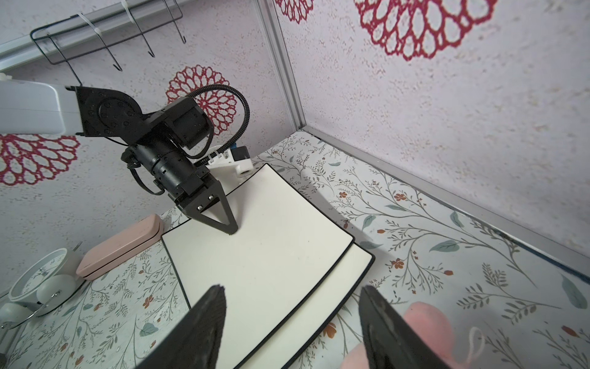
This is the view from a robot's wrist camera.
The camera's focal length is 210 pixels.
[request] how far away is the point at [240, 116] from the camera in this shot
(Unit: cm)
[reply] 60.8 cm from the camera.
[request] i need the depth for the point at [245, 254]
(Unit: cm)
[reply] Estimated at 31.4 cm.
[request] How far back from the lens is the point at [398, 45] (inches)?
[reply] 11.7 in or so.
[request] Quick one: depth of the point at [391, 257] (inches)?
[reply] Roughly 10.7 in from the viewpoint.
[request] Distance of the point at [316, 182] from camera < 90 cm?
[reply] Yes
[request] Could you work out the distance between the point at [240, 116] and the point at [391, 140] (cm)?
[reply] They're about 41.8 cm apart.
